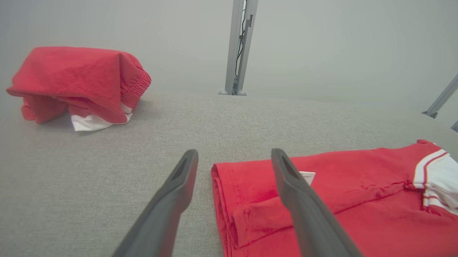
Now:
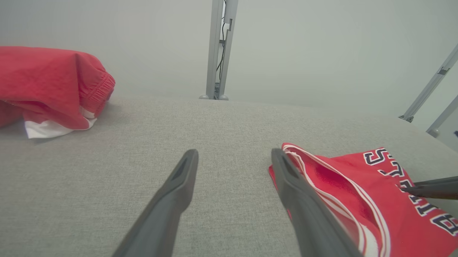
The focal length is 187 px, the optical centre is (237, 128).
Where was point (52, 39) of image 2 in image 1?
[82, 38]
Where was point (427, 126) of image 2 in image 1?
[451, 122]
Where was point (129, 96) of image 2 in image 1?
[158, 92]
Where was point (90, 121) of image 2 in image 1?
[128, 116]
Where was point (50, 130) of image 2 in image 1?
[93, 123]
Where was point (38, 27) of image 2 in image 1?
[68, 27]
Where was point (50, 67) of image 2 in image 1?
[96, 66]
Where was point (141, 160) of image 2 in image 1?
[177, 152]
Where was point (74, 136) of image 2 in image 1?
[114, 129]
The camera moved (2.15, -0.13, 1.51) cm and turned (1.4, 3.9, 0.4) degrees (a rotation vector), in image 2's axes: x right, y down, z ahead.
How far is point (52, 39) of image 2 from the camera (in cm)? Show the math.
In image 1: (82, 38)
Lens distortion: too large to triangulate
Depth by eye ≈ 51.5 cm
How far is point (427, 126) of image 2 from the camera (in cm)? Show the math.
In image 1: (451, 122)
Lens distortion: too large to triangulate
Depth by eye ≈ 86.8 cm
